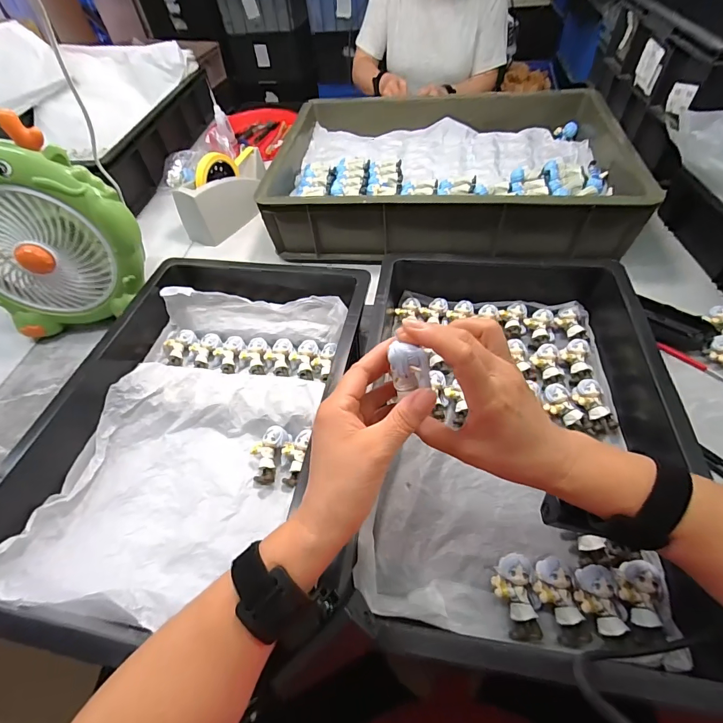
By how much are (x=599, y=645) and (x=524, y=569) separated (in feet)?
0.24

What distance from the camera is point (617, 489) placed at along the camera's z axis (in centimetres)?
25.7

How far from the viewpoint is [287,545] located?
22.9cm

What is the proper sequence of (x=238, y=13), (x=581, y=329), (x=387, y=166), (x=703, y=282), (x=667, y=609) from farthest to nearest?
(x=238, y=13), (x=387, y=166), (x=703, y=282), (x=581, y=329), (x=667, y=609)

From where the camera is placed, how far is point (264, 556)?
0.23 m

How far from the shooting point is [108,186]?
458 mm

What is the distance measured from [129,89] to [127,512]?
1056mm

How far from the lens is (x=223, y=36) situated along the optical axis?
1.77 meters

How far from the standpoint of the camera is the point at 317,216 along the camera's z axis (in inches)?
24.19

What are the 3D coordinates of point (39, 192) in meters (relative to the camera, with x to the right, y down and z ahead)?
(-0.368, -0.193, 0.436)

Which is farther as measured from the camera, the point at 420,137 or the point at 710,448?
the point at 420,137

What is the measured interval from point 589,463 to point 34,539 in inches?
19.80

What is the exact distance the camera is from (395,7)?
37.16 inches

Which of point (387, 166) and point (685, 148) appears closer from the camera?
point (685, 148)

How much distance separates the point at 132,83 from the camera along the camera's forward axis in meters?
0.94

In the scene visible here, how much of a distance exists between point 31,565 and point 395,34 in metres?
1.27

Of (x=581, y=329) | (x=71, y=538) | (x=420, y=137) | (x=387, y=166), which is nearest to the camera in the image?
(x=71, y=538)

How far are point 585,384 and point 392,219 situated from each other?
365mm

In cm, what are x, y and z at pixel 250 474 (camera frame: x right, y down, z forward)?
(-12.2, 12.4, 41.9)

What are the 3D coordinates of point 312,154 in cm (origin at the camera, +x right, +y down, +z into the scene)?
(-9.8, -40.9, 75.4)

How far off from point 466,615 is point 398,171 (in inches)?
25.44

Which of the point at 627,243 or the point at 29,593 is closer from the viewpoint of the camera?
the point at 29,593

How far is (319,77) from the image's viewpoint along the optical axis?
186.1 centimetres
